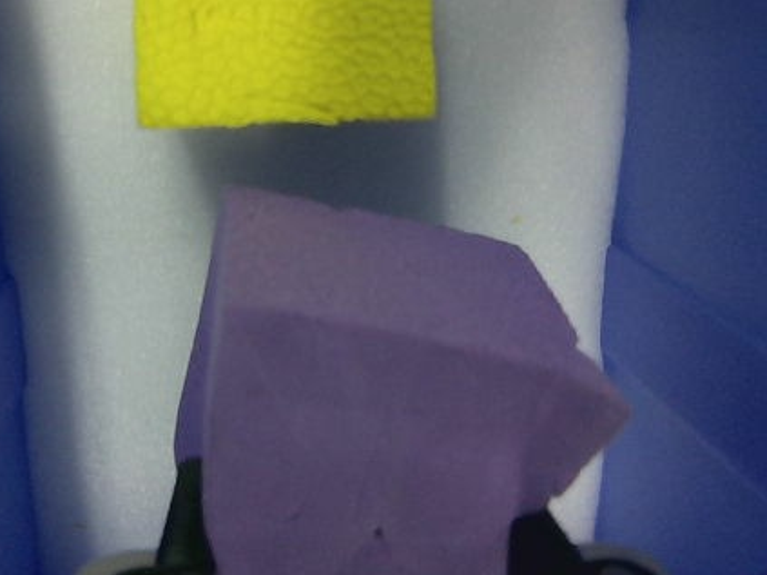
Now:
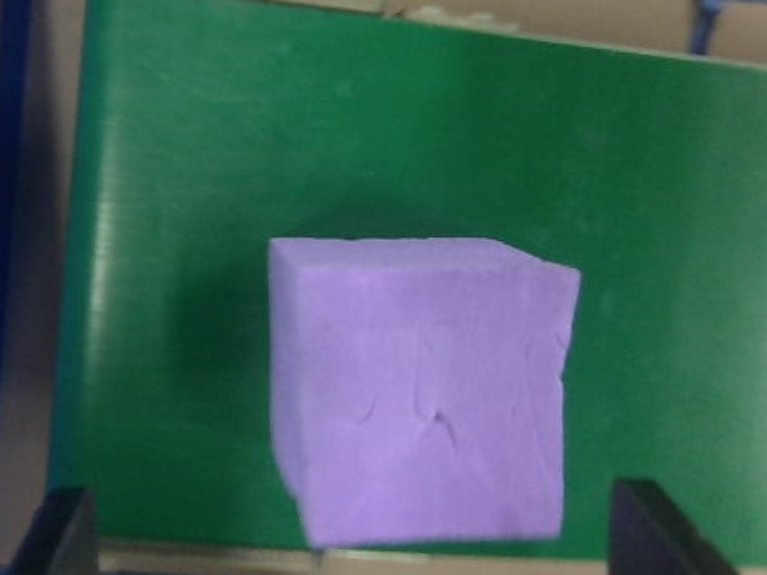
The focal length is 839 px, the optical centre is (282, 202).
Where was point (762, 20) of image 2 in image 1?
out of view
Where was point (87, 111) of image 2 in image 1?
out of view
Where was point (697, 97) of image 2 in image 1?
out of view
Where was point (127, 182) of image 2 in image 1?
out of view
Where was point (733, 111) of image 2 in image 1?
out of view
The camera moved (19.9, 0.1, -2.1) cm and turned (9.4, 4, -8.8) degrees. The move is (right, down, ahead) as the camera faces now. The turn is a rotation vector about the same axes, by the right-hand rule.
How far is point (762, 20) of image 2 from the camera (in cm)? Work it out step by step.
Same point in image 1: out of view, so can't triangulate
Depth ≈ 30.9 cm
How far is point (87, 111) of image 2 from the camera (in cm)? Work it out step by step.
Same point in image 1: out of view, so can't triangulate
Depth ≈ 22.3 cm
